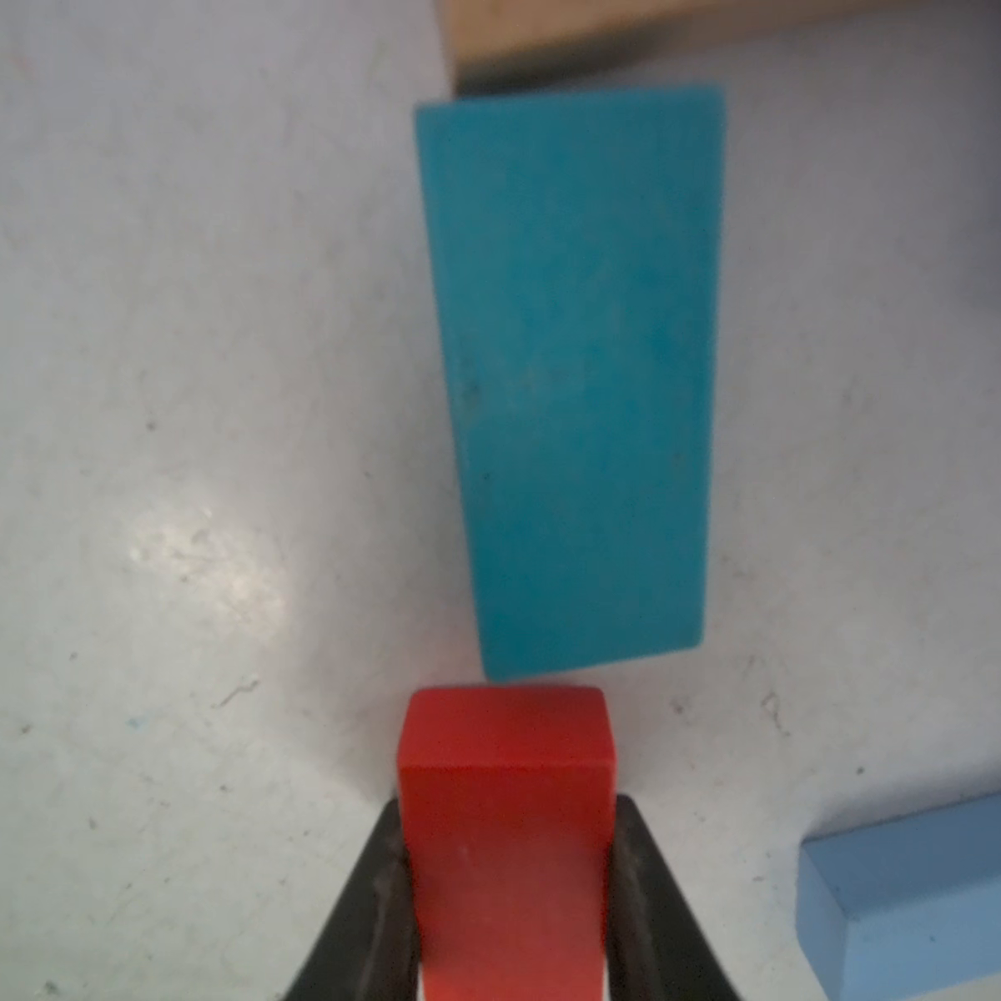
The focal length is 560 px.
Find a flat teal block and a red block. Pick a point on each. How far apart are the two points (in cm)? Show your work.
Flat teal block: at (575, 381), depth ≈ 6.6 cm
Red block: at (505, 762), depth ≈ 7.9 cm
Gap across the image ≈ 4.8 cm
Depth gap = 7.9 - 6.6 = 1.3 cm
Total distance = sqrt(gap across the image^2 + depth gap^2) = sqrt(4.8^2 + 1.3^2) = 5.0 cm
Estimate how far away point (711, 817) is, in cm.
11.4
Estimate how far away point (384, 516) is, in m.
0.086
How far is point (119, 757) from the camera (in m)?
0.094
